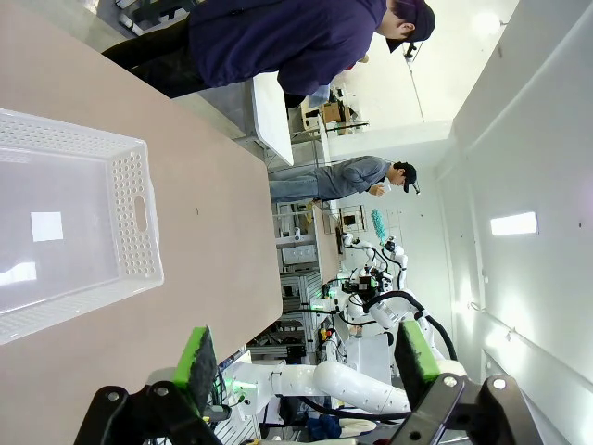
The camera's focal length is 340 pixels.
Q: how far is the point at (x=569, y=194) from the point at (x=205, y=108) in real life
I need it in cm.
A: about 296.6 cm
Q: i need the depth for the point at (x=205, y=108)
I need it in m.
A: about 2.745 m
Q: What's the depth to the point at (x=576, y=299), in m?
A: about 1.675 m
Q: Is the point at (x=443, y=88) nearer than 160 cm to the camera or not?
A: nope
